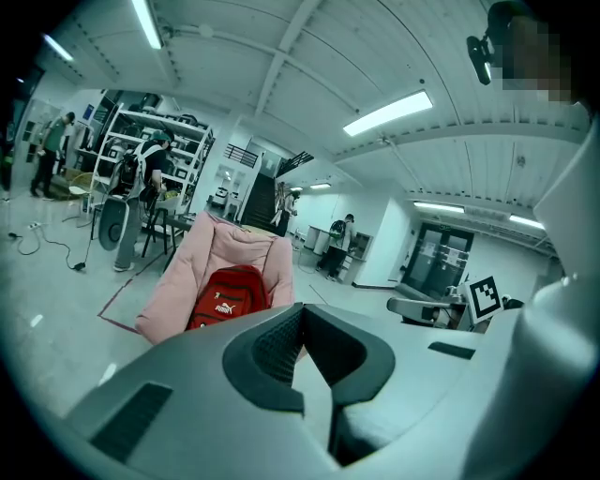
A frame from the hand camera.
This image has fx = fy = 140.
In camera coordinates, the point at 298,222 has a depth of 5.94 m.
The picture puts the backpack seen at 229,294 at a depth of 0.62 m.
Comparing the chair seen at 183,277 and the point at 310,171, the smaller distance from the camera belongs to the chair seen at 183,277.
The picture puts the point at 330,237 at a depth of 3.63 m.
